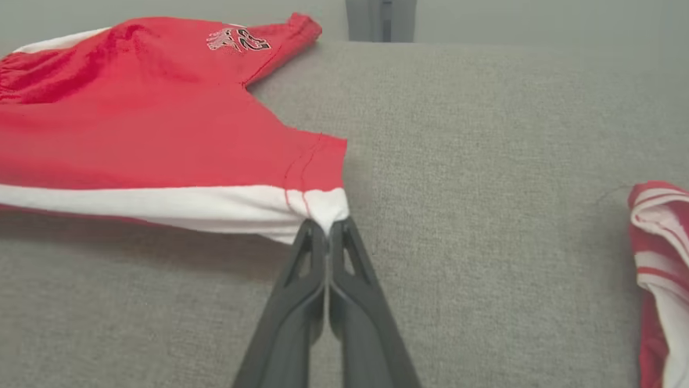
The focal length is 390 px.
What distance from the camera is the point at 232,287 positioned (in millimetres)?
202

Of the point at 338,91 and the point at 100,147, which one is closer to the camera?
the point at 100,147

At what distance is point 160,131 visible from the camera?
0.745 ft

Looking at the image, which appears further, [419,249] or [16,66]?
[16,66]

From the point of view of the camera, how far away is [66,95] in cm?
30.8

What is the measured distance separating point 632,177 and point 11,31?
111.7 cm

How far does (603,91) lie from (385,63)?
15.8cm

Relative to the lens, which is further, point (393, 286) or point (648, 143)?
point (648, 143)

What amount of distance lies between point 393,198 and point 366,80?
0.118 meters

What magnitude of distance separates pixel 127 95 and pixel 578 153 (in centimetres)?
32.3

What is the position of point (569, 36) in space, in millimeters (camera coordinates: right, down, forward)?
(360, -252, 633)

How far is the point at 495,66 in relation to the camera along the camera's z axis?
12.03 inches

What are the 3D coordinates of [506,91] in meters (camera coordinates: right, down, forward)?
(0.116, -0.074, 0.285)

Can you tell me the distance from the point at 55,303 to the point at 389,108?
0.787 feet

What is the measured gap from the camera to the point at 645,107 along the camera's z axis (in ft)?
0.883

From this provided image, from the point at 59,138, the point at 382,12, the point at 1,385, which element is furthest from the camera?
the point at 382,12

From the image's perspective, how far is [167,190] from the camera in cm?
17.4

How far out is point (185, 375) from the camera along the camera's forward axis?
7.09 inches

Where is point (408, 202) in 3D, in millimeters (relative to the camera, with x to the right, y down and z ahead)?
(37, 5, 228)

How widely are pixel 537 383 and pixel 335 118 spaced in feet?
0.636

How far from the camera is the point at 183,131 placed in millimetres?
228

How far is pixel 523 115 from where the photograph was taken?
0.879ft

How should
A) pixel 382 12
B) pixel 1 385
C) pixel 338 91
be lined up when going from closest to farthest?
1. pixel 1 385
2. pixel 338 91
3. pixel 382 12
